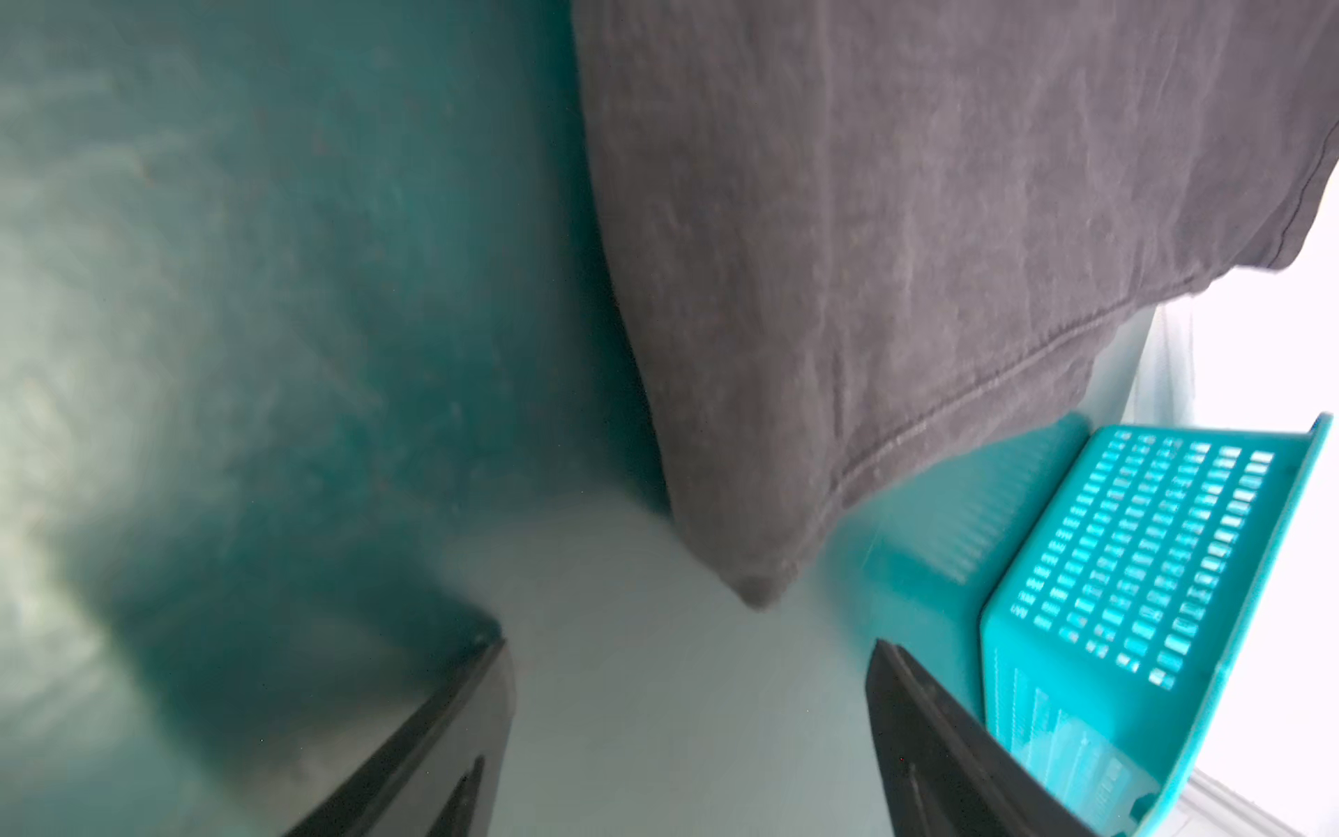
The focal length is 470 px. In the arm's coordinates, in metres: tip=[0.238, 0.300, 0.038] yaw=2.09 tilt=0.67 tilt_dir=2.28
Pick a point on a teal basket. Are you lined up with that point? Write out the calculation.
Teal basket: at (1132, 565)
Going straight down, the gripper lands at: (610, 605)
Error right in the image ≈ 0.320 m
Error up in the image ≈ -0.094 m (as if seen from straight overhead; perspective puts the point's pixel above the landing spot)
Image right, in the arm's axes = (cos(yaw), sin(yaw)) = (cos(2.09), sin(2.09)) = (-0.496, 0.868)
Image up, in the arm's axes = (-sin(yaw), cos(yaw)) = (-0.868, -0.496)
Move = error right × image right + error up × image up = 0.320 × (-0.496, 0.868) + (-0.094) × (-0.868, -0.496) = (-0.077, 0.324) m
Target = tip + move = (0.238, 0.300) + (-0.077, 0.324) = (0.161, 0.624) m
Length of the move = √((-0.077)² + 0.324²) = 0.333 m
Lined up (within 0.02 m)? 0.333 ≥ 0.02, so no
